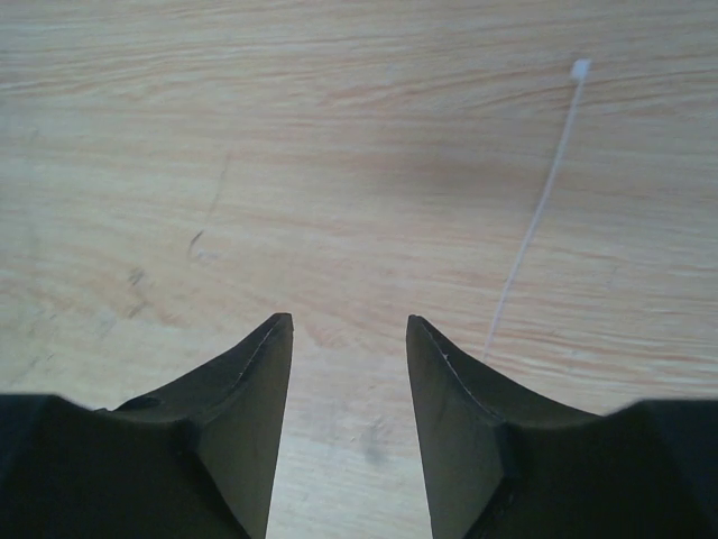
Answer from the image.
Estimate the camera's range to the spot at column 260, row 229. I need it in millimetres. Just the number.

231

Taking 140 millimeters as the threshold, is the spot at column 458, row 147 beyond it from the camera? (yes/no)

yes

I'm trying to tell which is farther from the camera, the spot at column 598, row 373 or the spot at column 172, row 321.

spot at column 172, row 321

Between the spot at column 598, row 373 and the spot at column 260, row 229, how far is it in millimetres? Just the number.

179

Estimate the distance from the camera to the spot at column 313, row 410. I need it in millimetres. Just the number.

236

